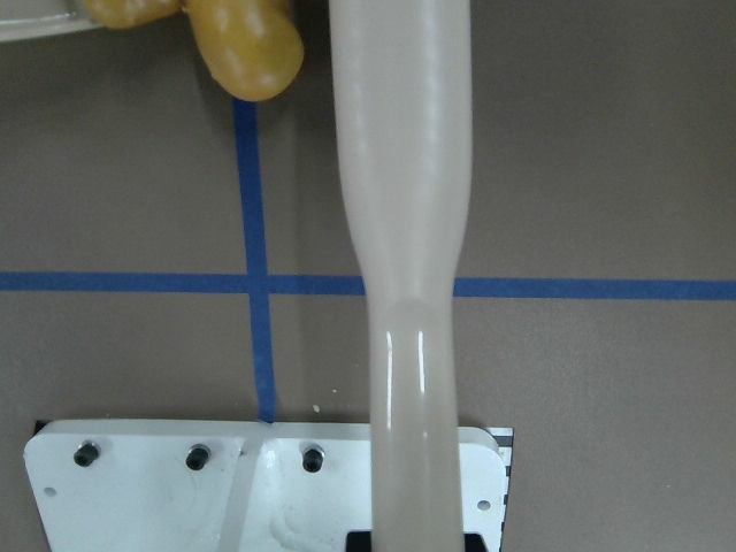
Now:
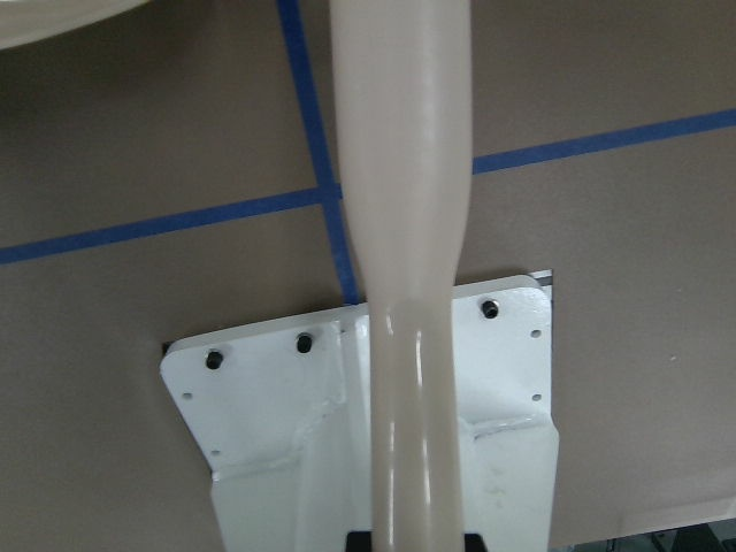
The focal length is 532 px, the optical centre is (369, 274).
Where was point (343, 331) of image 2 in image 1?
[244, 453]
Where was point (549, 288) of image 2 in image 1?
[508, 450]
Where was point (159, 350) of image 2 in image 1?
[30, 427]
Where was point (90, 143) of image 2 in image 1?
[0, 175]
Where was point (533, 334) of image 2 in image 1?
[480, 504]
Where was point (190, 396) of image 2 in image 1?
[53, 492]
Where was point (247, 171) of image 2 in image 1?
[169, 241]
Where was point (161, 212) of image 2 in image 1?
[64, 267]
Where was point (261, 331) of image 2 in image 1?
[151, 432]
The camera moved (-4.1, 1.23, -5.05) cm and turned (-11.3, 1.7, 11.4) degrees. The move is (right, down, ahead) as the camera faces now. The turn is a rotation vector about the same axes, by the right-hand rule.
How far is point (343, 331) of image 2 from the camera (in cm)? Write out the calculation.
Same point in image 1: (244, 453)
Lens distortion: small
With the camera's turn undone = (244, 453) rotated by (11.3, -1.7, -11.4) degrees = (260, 365)
Shift in x = 260 - 343 = -83 px
Pixels from centre = 260 - 369 = -109 px
Depth = (focal length * move right - pixels from centre * move ahead) / shift = (532 * (-4.1) - (-109) * (-5.05)) / (-83) = (-2181.2 - 550.45) / (-83) = -2731.65 / (-83) = 32.9 cm
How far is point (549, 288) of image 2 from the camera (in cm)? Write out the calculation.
Same point in image 1: (508, 450)
Lens distortion: small
With the camera's turn undone = (508, 450) rotated by (11.3, -1.7, -11.4) degrees = (507, 312)
Shift in x = 507 - 549 = -42 px
Pixels from centre = 507 - 369 = 138 px
Depth = (focal length * move right - pixels from centre * move ahead) / shift = (532 * (-4.1) - 138 * (-5.05)) / (-42) = (-2181.2 - (-696.9)) / (-42) = -1484.3 / (-42) = 35.3 cm
